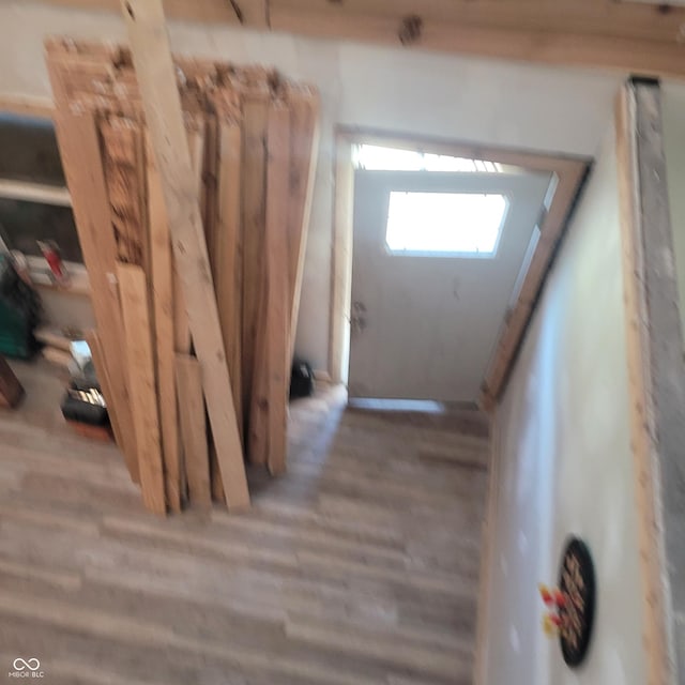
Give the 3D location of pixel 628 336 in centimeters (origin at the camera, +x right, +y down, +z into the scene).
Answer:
(60, -1, 130)

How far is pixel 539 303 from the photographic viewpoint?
2.44m

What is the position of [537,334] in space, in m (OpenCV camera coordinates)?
(0.74, -0.03, 2.37)

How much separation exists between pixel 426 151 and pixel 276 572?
1.70 m

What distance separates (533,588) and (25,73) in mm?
2315

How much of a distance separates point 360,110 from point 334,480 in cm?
157

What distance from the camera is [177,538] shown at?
8.38 ft

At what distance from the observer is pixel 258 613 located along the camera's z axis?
2377mm

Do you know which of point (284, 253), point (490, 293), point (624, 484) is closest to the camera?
point (624, 484)

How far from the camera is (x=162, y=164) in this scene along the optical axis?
1.72 m

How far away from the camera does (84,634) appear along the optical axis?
2.31 m

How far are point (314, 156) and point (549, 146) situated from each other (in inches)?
30.2

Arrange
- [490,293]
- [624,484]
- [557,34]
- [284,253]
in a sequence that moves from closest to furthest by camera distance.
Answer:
[624,484] → [557,34] → [284,253] → [490,293]

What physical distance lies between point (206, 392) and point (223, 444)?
278 mm

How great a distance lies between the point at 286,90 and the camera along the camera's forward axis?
6.23 feet

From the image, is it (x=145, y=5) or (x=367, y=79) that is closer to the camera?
(x=145, y=5)

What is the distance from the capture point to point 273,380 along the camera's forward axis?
7.83 ft

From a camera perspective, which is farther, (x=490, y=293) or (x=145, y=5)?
(x=490, y=293)

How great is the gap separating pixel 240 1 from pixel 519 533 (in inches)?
72.5

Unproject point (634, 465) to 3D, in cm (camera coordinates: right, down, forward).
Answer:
(54, 22, 114)

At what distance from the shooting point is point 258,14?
181 cm

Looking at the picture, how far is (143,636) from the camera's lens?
7.57ft

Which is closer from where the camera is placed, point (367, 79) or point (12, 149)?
point (367, 79)
